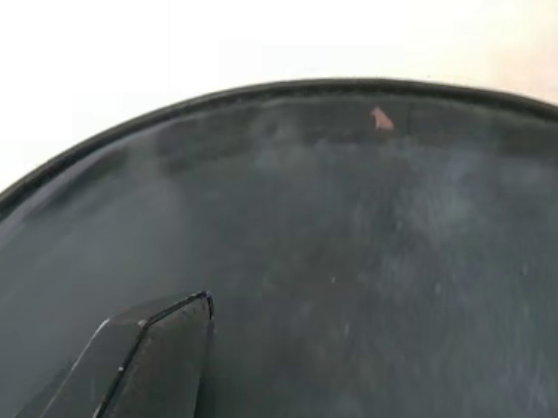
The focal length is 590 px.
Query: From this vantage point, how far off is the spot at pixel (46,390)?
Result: 6.7 centimetres
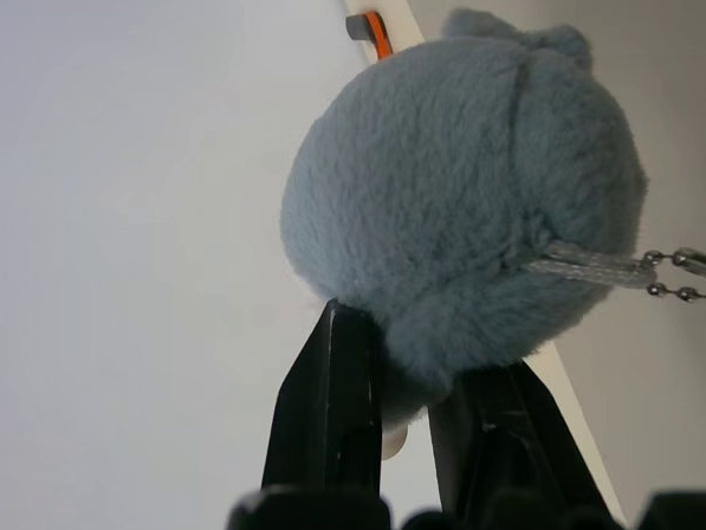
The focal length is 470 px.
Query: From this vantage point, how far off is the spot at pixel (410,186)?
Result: 6.9 centimetres
